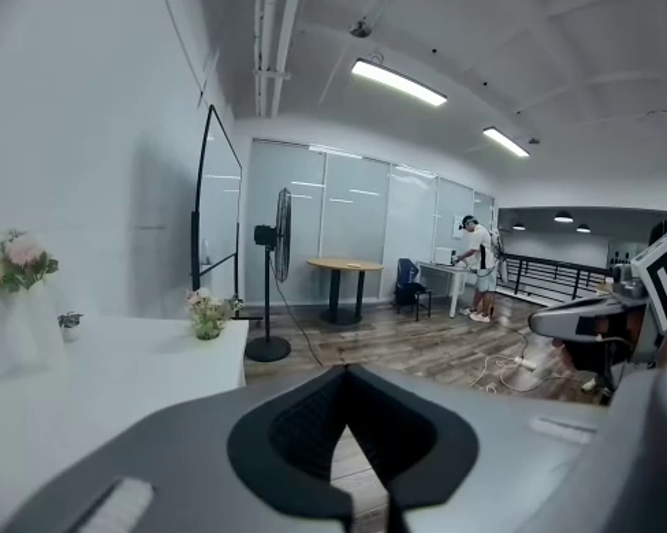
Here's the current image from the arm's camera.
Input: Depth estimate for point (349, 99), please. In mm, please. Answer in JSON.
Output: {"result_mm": 2834}
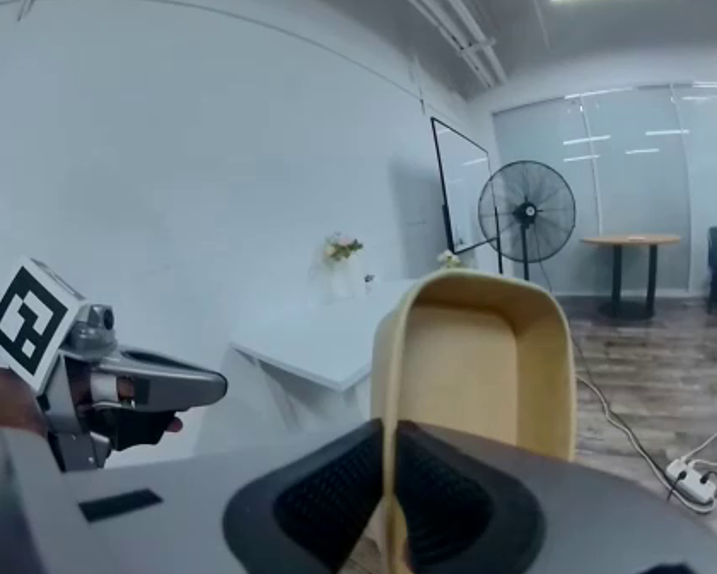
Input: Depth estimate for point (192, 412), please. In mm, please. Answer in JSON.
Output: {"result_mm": 782}
